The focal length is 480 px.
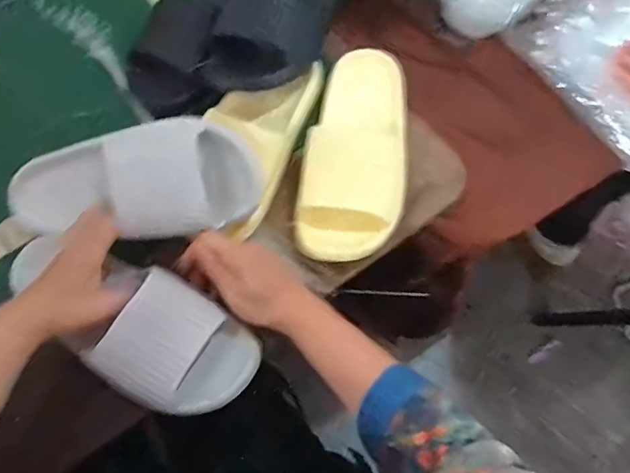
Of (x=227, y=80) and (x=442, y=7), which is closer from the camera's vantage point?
(x=227, y=80)

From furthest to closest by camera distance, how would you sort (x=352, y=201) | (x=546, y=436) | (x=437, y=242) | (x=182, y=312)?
1. (x=546, y=436)
2. (x=437, y=242)
3. (x=352, y=201)
4. (x=182, y=312)

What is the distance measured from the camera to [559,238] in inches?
38.10

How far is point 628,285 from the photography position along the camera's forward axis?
3.353ft

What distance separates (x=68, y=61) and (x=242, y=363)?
46.0 cm

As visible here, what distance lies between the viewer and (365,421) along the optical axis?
37.7cm

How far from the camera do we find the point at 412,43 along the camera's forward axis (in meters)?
0.652

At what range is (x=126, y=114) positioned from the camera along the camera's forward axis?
57.4 cm

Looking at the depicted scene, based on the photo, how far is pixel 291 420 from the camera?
1.747 ft

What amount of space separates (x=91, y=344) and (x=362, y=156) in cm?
31.1

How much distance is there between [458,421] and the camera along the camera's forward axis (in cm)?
35.0

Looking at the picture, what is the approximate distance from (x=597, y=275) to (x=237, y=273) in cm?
92.3

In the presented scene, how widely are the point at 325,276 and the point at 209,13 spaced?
1.007 ft

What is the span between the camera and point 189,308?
0.422 m

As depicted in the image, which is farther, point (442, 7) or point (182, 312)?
point (442, 7)

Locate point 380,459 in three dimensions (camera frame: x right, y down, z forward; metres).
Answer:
(0.049, 0.167, 0.359)

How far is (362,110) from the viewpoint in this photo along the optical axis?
517 mm

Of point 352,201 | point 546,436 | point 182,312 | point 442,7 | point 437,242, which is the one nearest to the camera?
point 182,312

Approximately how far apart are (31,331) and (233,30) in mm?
358

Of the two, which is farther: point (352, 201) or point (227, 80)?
point (227, 80)

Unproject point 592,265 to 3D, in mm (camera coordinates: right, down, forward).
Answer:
(603, 63, 1044)

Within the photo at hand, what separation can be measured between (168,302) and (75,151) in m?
0.185

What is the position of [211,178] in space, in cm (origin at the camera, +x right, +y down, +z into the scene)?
(-9.4, -5.2, 43.5)
